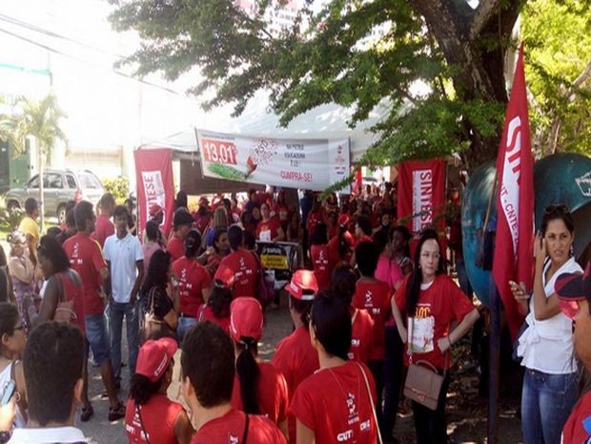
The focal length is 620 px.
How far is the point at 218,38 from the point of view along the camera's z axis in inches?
255

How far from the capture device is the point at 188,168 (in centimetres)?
1418

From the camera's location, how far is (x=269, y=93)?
7.42 meters

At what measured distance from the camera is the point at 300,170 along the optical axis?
8.56 meters

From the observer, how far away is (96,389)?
6883 mm

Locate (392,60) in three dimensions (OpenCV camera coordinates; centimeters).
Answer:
(86, -143, 552)

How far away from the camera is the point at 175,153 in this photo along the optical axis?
10.8 m

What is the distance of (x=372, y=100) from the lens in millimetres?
5309

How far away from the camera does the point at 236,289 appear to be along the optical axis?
20.9ft

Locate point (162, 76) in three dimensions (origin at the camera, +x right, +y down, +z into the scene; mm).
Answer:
(-1477, -1609, 6891)

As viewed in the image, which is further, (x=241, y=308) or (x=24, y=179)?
(x=24, y=179)

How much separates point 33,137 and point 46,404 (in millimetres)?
23900

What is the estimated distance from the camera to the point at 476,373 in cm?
697

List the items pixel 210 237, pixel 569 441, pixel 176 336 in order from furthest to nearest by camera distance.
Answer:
1. pixel 210 237
2. pixel 176 336
3. pixel 569 441

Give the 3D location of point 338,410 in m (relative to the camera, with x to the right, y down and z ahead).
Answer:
(0.19, 0.83, 2.73)

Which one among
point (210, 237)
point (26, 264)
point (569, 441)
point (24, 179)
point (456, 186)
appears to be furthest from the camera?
point (24, 179)

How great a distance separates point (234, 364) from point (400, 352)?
3022mm

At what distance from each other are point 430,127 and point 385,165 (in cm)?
67

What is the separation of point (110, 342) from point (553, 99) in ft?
17.0

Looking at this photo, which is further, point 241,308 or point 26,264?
point 26,264

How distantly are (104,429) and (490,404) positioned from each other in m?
3.59

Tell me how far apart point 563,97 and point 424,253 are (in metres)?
3.14

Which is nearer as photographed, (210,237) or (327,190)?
(327,190)
